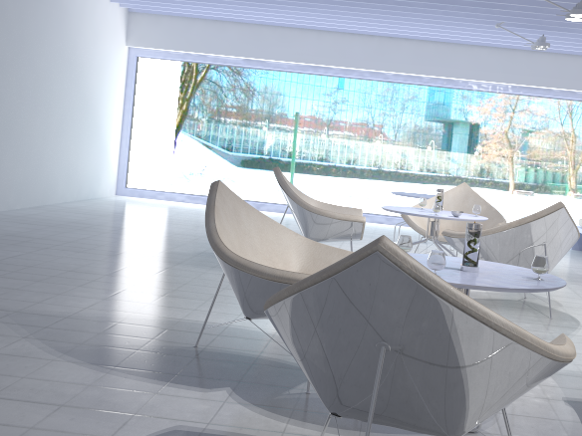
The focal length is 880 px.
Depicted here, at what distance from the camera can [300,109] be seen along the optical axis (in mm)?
13391

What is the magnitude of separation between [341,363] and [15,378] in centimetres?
150

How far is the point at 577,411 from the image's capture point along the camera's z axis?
3496 millimetres

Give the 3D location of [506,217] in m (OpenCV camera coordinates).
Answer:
(3.24, -0.01, 13.09)

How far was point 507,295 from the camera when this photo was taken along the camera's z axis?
6.44 metres

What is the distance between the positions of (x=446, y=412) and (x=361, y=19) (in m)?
8.55

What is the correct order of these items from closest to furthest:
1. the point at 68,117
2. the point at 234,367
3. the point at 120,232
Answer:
the point at 234,367 < the point at 120,232 < the point at 68,117

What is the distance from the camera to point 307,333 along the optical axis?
2370 millimetres

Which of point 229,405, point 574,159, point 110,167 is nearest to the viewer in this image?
point 229,405

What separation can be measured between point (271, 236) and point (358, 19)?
6780 mm

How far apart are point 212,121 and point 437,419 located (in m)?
11.5

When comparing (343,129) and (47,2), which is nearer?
(47,2)

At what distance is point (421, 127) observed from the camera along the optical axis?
518 inches

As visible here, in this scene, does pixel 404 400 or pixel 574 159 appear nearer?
pixel 404 400

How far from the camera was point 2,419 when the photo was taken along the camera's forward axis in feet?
9.39

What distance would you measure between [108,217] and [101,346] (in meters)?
5.45

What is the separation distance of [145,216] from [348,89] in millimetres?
4744

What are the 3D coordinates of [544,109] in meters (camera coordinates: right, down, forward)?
(3.78, -1.61, 12.90)

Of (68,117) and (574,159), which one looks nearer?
(68,117)

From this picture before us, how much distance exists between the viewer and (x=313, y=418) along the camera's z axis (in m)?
3.13

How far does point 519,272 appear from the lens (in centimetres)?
349

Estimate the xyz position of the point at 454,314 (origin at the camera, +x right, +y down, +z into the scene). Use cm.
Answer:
(40, 23, 212)

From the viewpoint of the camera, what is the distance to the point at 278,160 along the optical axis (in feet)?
44.2
